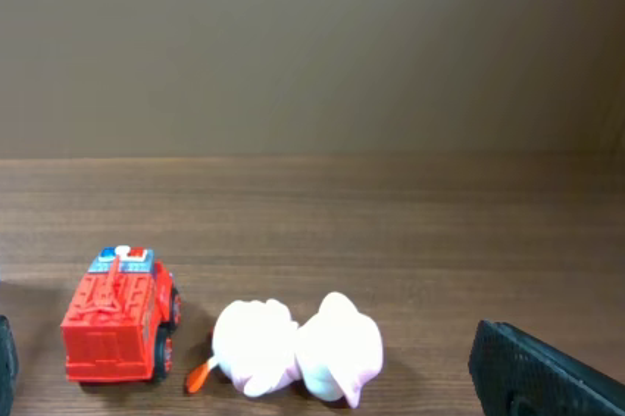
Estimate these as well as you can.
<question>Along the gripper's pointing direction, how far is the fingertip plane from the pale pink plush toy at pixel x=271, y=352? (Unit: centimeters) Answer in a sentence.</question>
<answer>Along the tool axis, the pale pink plush toy at pixel x=271, y=352 sits beyond the tool tip by 14.5cm.</answer>
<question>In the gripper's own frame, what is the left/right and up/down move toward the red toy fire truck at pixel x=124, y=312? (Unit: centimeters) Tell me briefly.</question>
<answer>The gripper should go 7.7cm left and 12.0cm down.</answer>
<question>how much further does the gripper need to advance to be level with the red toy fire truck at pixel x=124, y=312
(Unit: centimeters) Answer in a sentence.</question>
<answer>The gripper's remaining advance to be level with the red toy fire truck at pixel x=124, y=312 is 14.3cm.</answer>
